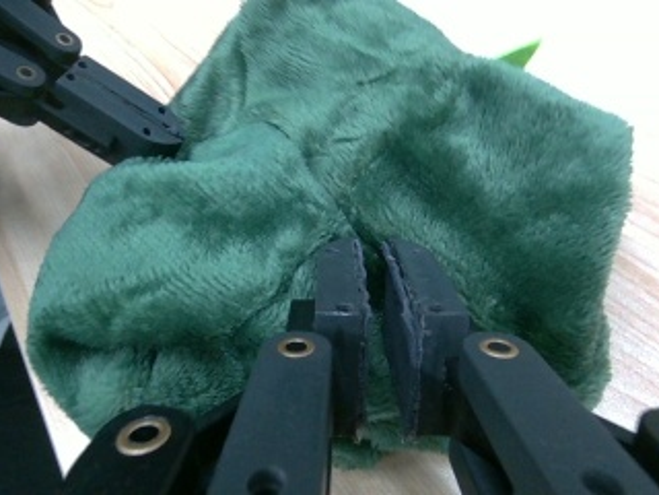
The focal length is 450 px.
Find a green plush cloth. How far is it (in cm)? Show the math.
Position in the image: (309, 238)
Opposite edges: (68, 222), (628, 194)
Apparent span = √((628 − 68)² + (222 − 194)²) = 561 px
True span ≈ 13.0 cm
Depth = focal length × true span ÷ apparent span = 450 × 13.0 ÷ 561 = 10.4 cm
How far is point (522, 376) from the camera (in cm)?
6.1
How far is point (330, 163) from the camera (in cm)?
11.8
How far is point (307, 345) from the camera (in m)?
0.068
